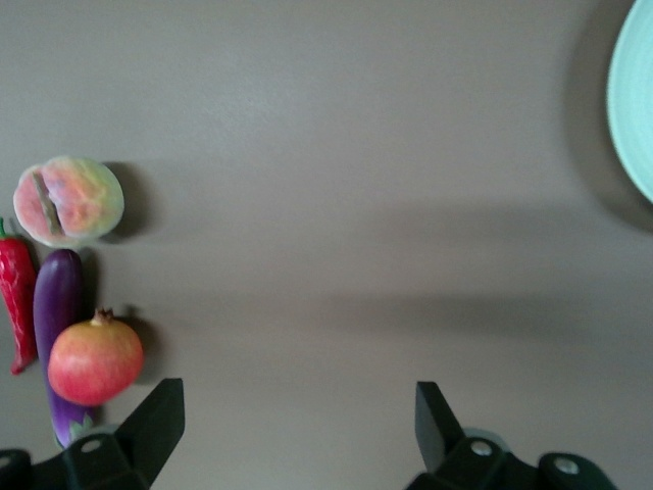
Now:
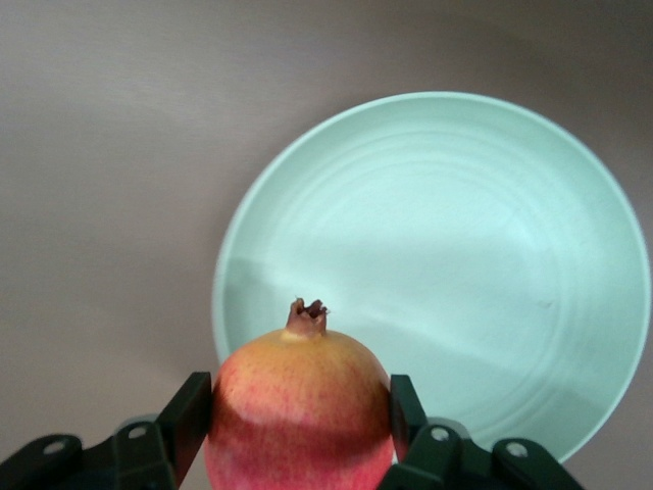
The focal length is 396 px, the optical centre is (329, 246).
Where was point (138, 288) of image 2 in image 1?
[518, 154]
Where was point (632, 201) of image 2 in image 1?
out of view
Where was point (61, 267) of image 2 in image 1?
[455, 161]
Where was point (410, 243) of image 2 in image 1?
out of view
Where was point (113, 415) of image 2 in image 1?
[519, 261]
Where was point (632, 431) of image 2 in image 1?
out of view
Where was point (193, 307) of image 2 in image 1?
[566, 153]
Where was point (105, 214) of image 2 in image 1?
[480, 108]
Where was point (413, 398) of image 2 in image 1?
on the gripper
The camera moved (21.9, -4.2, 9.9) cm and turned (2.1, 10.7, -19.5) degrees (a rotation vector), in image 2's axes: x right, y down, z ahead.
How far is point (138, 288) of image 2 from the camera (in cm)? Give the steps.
Same point in image 1: (518, 154)
Lens distortion: small
Corrected for the turn = (518, 154) rotated by (-2.1, -10.7, 19.5) degrees = (450, 226)
Shift in x = 450 - 138 = 312 px
Pixels from centre = 450 - 329 = 121 px
Depth = (focal length * move right - pixels from centre * move ahead) / shift = (396 * 21.9 - 121 * 9.9) / 312 = (8672.4 - 1197.9) / 312 = 7474.5 / 312 = 24.0 cm
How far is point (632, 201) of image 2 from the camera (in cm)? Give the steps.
Same point in image 1: out of view, so can't triangulate
Depth by eye ≈ 22.0 cm
